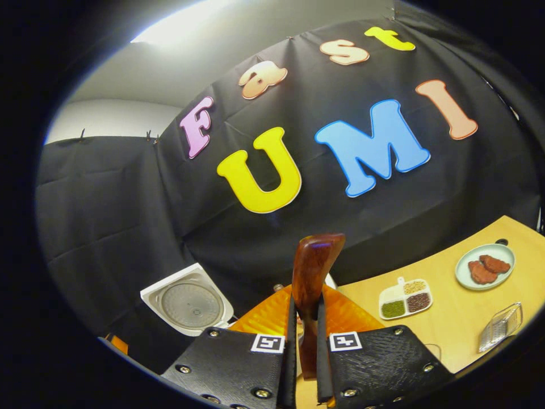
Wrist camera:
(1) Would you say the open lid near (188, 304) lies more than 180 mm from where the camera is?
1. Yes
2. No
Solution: 1
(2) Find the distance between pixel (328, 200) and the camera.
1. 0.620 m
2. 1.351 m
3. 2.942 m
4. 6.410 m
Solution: 1
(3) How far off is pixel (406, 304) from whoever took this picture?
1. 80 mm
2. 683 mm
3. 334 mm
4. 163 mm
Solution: 3
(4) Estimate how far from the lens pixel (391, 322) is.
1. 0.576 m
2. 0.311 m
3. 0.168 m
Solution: 2
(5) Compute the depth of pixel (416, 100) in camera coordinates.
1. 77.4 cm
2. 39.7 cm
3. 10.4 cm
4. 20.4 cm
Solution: 2
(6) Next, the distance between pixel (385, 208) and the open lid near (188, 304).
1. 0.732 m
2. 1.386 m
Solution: 1
